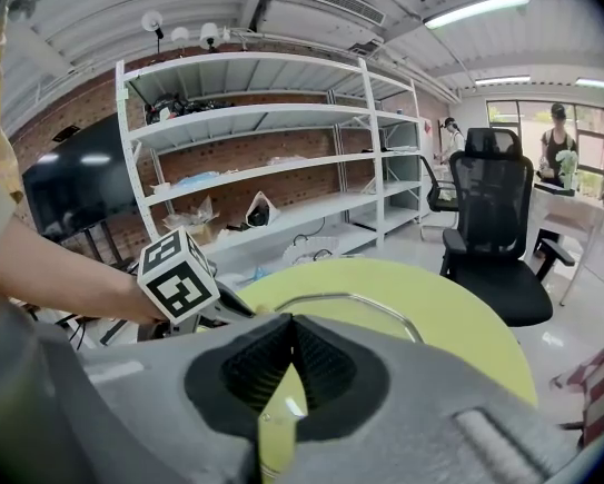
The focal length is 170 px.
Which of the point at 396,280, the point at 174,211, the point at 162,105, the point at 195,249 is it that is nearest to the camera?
the point at 195,249

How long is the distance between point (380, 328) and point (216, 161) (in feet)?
5.787

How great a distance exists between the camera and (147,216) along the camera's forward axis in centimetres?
79.6

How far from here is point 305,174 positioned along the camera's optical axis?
1.913 metres

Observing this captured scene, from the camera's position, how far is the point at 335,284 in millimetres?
382

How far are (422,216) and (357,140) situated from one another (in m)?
1.466

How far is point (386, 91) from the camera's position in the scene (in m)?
1.600

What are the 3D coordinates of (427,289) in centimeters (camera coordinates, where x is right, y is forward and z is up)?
(26.1, 30.6, -10.1)

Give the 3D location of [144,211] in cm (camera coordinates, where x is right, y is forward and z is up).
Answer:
(-96.4, 77.8, 17.3)

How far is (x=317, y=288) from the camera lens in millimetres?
379

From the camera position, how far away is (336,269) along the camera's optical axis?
431 mm

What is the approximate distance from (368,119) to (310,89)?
754 mm

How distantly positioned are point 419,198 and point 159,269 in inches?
109.27

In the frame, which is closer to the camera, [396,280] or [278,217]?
[396,280]

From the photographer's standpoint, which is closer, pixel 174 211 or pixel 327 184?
pixel 174 211

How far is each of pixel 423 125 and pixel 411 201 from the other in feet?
3.673

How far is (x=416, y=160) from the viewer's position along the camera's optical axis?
1.975 meters

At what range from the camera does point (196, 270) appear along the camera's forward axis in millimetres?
153

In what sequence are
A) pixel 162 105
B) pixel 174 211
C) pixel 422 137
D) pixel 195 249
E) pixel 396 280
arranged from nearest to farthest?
pixel 195 249
pixel 396 280
pixel 162 105
pixel 174 211
pixel 422 137

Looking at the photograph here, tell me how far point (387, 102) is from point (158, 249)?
3213 mm

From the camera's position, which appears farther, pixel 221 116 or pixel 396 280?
pixel 221 116

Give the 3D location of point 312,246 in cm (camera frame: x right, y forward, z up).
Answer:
(8.3, 138.5, -3.7)

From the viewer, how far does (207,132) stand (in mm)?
1120
